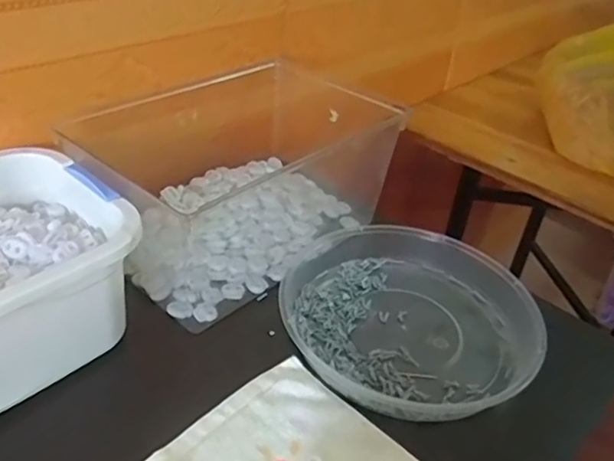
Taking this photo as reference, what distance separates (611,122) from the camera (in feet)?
2.73

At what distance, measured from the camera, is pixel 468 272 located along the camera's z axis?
23.21 inches

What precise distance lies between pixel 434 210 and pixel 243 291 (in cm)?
123.3

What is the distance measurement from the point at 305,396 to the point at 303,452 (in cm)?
5.0

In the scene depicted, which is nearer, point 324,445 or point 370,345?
point 324,445

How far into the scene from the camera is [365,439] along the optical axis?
42.6 cm

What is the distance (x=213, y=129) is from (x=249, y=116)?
0.05m

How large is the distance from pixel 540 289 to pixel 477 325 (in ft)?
4.43

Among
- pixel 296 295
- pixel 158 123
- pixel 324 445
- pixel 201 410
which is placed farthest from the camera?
pixel 158 123

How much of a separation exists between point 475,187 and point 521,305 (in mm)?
624

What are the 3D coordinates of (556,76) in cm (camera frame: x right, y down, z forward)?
(42.6, -26.4, 96.1)

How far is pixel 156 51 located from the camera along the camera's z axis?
0.58 m

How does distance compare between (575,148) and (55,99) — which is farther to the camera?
(575,148)

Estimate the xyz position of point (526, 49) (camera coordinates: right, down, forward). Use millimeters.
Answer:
(497, -410, 1274)

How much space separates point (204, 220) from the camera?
61.3 centimetres

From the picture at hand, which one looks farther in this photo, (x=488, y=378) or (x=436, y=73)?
(x=436, y=73)

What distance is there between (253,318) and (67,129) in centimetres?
26.5

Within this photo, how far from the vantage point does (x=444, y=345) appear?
20.47 inches

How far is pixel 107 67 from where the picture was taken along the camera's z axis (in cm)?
54.9

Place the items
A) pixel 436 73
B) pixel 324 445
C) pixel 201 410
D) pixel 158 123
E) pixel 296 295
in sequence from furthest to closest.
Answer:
pixel 436 73
pixel 158 123
pixel 296 295
pixel 201 410
pixel 324 445

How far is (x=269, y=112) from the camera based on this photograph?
0.73 meters

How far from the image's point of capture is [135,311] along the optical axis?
1.700ft

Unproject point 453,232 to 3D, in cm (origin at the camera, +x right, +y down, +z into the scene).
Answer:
(31.5, 0.4, 120.8)
